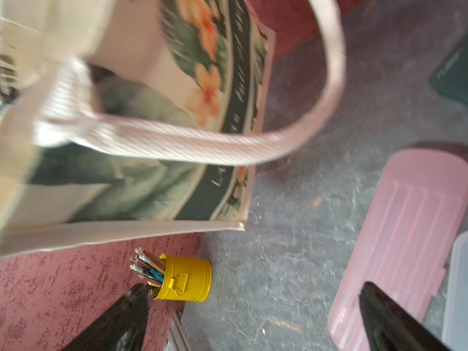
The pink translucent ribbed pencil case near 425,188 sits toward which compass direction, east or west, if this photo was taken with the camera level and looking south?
West

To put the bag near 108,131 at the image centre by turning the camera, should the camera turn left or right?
Left

